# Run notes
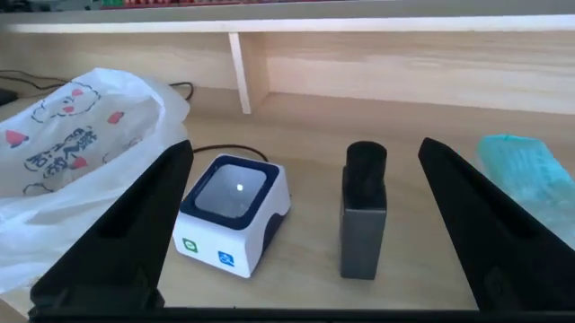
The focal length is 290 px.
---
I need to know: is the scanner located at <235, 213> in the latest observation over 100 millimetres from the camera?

Yes.

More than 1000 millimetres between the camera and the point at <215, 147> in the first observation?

No.

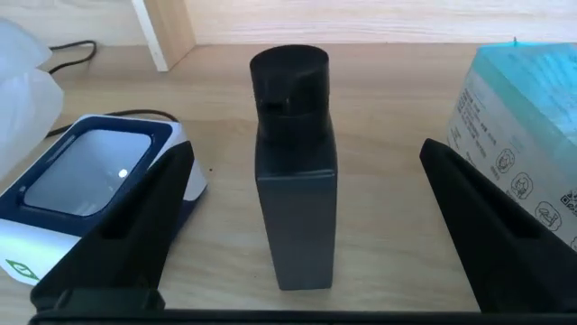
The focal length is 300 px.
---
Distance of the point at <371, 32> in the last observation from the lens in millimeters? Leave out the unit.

387

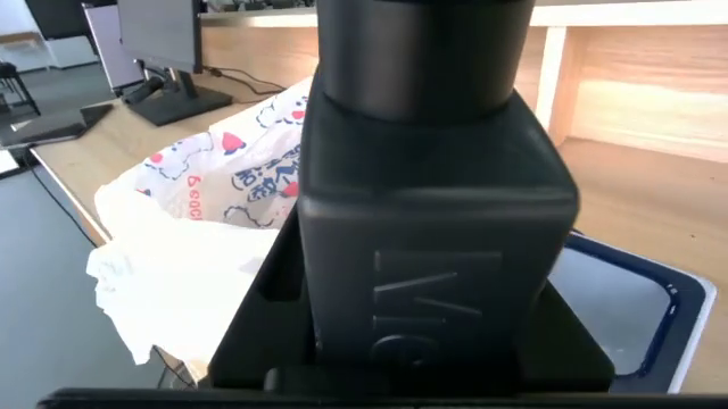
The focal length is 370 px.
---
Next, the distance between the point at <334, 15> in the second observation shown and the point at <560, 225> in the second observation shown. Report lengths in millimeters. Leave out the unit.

341

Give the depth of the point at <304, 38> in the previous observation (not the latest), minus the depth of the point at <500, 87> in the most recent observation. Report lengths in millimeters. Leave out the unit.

353

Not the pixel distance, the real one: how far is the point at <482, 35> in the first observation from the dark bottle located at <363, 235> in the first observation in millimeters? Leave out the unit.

368

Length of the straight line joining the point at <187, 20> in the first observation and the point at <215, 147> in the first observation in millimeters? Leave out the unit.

245

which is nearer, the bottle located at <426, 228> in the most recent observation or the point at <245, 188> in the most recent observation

bottle located at <426, 228> in the most recent observation

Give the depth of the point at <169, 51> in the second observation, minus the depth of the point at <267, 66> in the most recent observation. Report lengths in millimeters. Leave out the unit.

-458

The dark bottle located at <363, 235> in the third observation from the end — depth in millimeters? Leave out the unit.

223

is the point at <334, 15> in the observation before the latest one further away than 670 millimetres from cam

No.

